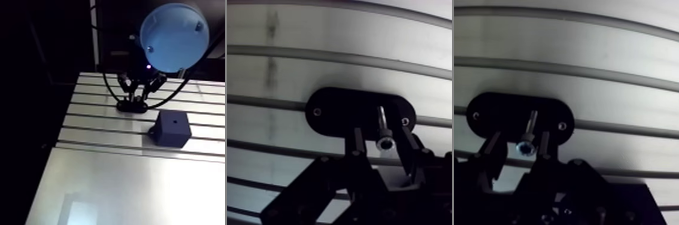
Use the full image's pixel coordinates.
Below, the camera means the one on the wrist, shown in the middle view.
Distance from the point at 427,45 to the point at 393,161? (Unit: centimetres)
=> Straight line: 12.5 centimeters.
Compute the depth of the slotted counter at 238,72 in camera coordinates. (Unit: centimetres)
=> Roughly 20.6 centimeters.
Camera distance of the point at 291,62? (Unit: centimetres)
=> Around 20.4 centimeters.
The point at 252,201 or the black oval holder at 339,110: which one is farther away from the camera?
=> Probably the point at 252,201.
